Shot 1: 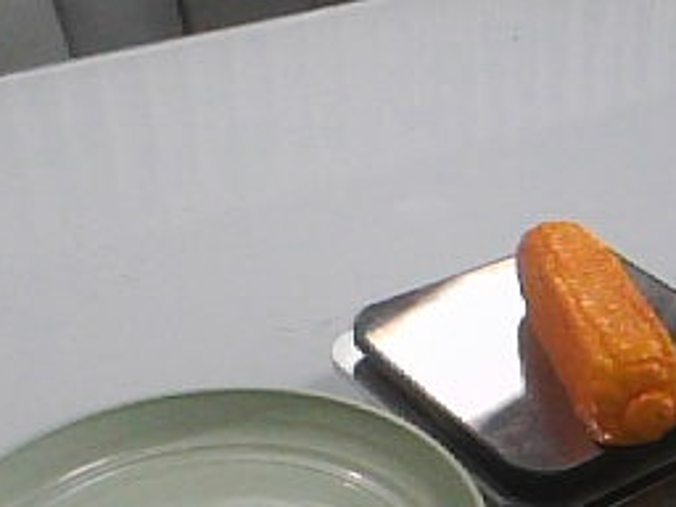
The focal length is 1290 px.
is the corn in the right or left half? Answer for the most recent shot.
right
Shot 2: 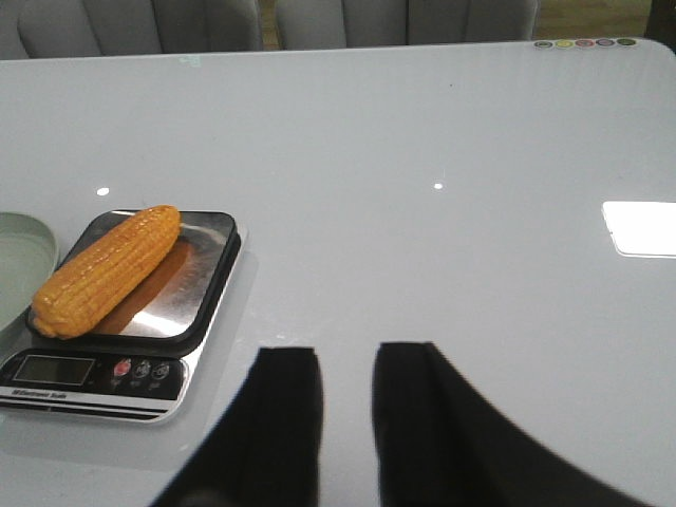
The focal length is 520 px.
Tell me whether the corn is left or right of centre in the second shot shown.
left
